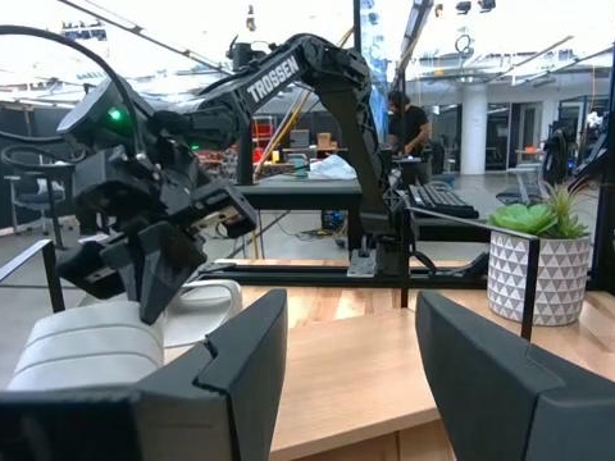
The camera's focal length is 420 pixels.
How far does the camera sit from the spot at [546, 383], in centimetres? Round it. I'd estimate 6 centimetres.
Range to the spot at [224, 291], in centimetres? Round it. It's 62 centimetres away.
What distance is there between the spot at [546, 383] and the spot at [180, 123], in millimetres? My estimate is 401 millimetres.
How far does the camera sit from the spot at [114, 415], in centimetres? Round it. 4 centimetres.
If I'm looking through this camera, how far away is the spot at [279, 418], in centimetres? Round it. Depth: 32 centimetres.
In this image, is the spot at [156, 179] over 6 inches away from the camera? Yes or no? yes
